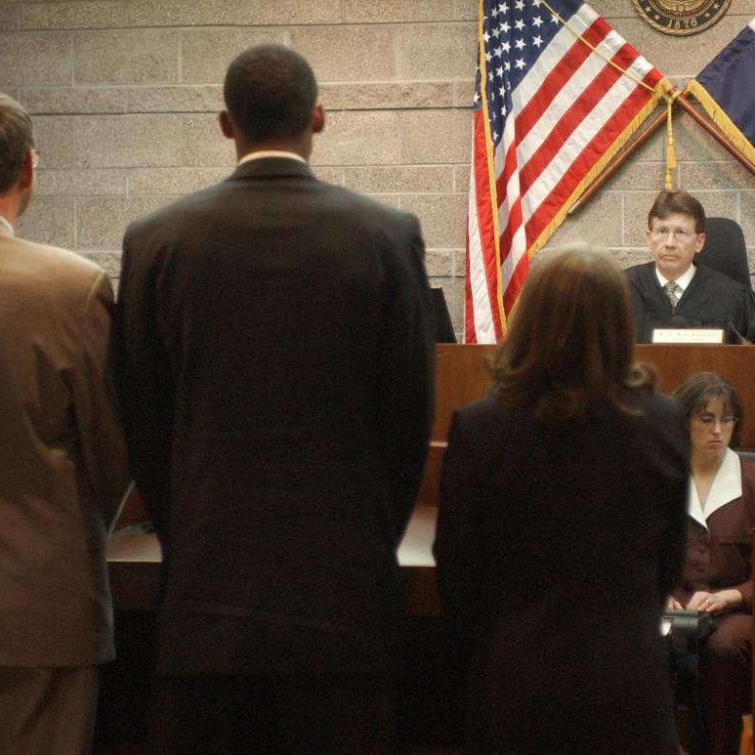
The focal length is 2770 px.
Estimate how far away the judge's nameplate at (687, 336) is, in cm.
864.8
